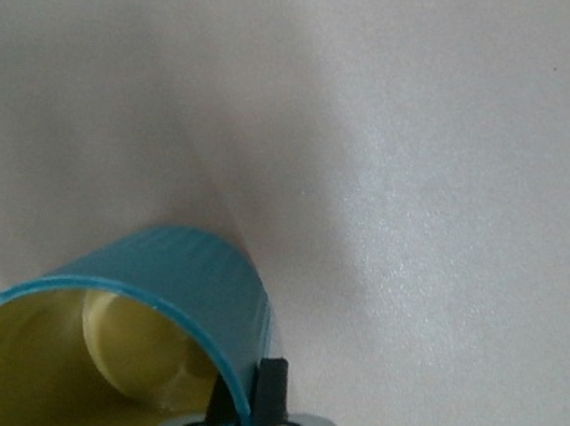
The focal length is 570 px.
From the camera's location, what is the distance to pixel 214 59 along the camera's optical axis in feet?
0.696

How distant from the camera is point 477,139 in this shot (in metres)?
0.215

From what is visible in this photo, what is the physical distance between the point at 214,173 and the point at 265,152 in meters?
0.021

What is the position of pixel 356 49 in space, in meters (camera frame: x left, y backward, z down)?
(-0.027, -0.211, -0.062)

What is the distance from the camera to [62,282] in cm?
13.3

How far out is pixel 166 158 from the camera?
0.217 meters

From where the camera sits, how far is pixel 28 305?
0.177 m

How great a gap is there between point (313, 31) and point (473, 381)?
0.150m

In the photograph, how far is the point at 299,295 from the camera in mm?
224

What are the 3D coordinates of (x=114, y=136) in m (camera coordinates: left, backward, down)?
(0.065, -0.216, -0.029)

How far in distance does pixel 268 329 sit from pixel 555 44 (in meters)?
0.152

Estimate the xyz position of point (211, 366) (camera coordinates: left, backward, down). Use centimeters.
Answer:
(2.7, -21.6, 5.7)

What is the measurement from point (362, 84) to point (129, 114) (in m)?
0.089

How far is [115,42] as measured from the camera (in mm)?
212

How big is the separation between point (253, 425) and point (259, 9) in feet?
0.483

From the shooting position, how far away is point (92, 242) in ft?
0.729

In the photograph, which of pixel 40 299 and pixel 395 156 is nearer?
pixel 40 299

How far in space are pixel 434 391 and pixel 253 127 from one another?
0.126m

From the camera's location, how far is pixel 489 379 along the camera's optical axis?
22.7cm
